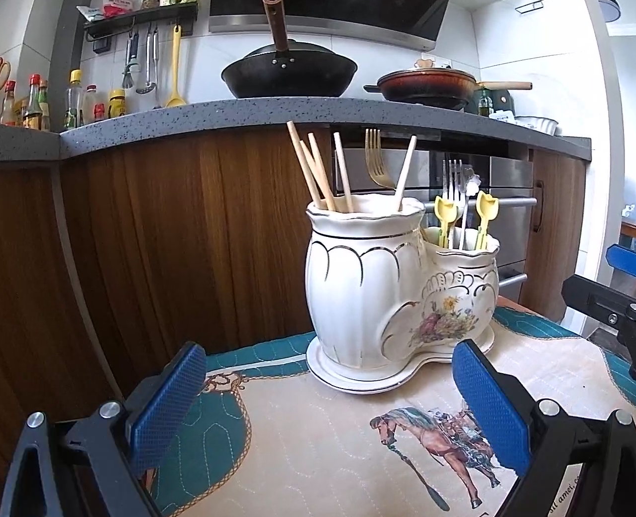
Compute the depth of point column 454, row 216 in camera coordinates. Measured from the camera, point column 454, row 216 is 27.7 centimeters away.
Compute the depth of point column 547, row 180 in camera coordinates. Measured from the camera, point column 547, row 180 is 70.0 centimeters away.
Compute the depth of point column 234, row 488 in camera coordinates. Measured from the camera, point column 234, row 488 is 14.8 centimeters away.
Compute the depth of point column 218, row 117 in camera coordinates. Measured from the camera, point column 218, row 117 is 39.2 centimeters away.
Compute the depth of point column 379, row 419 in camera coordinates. Measured from the camera, point column 379, row 419 is 20.7 centimeters away.
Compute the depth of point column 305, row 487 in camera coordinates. Measured from the camera, point column 305, row 487 is 15.2 centimeters away.
